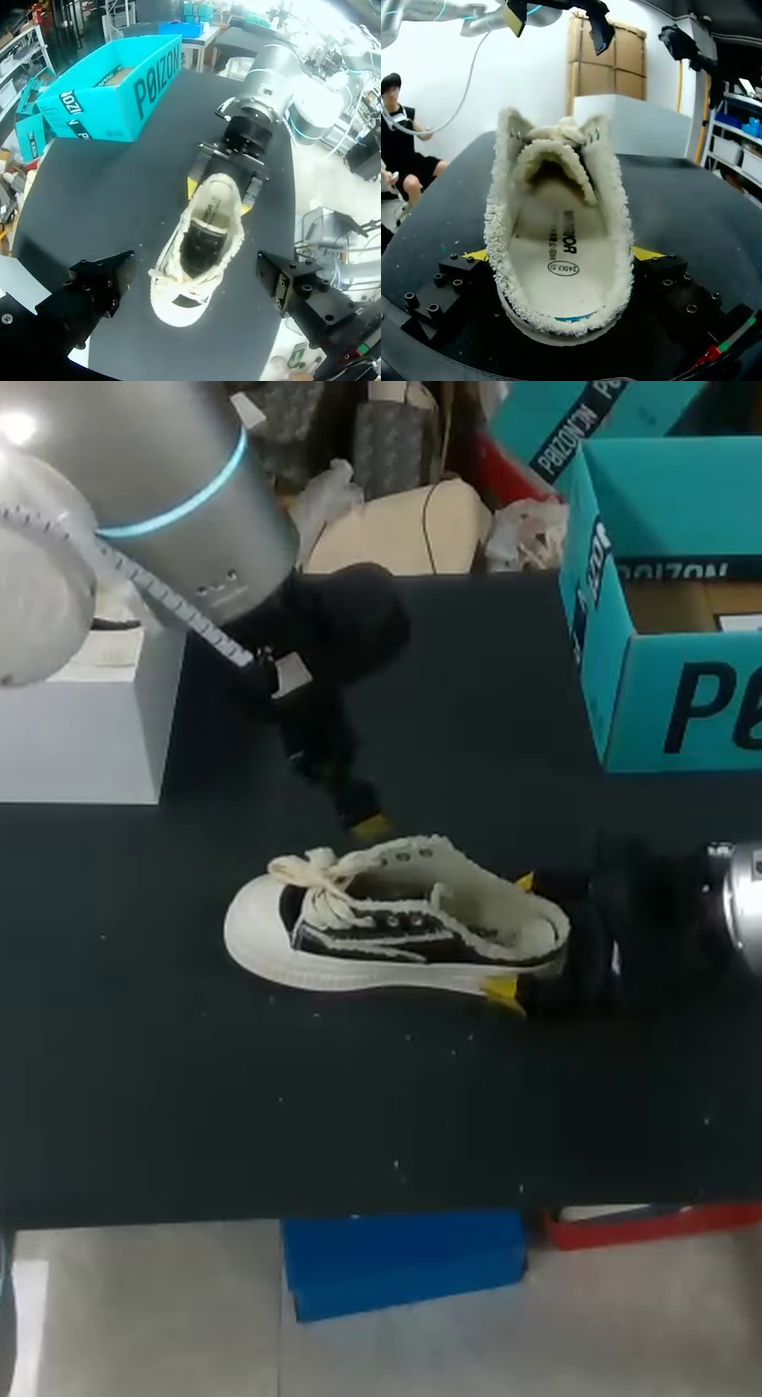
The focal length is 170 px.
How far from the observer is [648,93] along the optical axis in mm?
1464

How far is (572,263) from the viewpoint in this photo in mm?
88

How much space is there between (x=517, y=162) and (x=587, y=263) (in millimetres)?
81

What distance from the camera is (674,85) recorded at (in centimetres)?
146.7

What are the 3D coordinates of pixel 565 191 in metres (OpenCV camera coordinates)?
(-0.005, 0.001, 0.148)

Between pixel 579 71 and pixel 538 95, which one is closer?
pixel 579 71

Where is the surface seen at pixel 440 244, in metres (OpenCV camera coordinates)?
(-0.119, 0.050, 0.113)

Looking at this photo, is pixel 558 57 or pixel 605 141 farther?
pixel 558 57

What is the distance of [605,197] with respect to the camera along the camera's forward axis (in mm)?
106

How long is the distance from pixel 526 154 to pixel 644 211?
149mm

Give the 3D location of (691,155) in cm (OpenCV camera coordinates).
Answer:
(155.7, -43.6, 173.1)

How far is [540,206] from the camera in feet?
0.44

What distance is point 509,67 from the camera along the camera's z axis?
1.13m

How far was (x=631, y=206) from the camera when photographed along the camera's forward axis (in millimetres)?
196

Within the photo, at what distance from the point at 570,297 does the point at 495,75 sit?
65.07 inches

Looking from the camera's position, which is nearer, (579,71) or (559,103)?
(579,71)

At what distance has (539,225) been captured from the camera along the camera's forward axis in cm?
11.6

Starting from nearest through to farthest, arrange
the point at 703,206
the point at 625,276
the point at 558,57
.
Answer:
1. the point at 625,276
2. the point at 703,206
3. the point at 558,57

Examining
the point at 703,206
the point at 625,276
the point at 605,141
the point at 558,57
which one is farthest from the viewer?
the point at 558,57

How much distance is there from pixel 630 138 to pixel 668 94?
181.7 cm

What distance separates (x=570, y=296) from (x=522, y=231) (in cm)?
5.7

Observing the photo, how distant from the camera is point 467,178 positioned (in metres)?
0.23

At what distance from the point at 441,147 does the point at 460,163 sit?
5.085 ft
